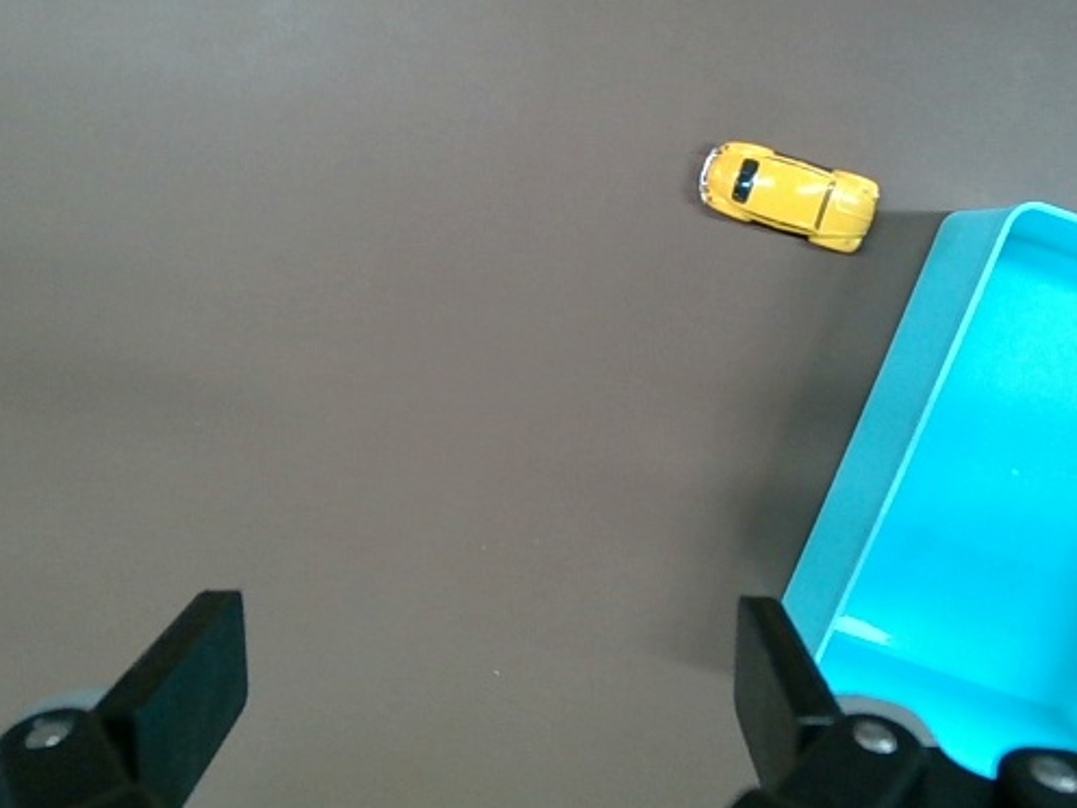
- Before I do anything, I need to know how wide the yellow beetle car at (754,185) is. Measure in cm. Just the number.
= 4.3
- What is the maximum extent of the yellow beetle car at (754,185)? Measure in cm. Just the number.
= 10.8
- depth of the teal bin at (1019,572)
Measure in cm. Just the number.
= 56.8
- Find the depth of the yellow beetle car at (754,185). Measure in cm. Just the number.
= 50.6
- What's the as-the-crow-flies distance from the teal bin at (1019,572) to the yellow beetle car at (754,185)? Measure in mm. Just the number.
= 327
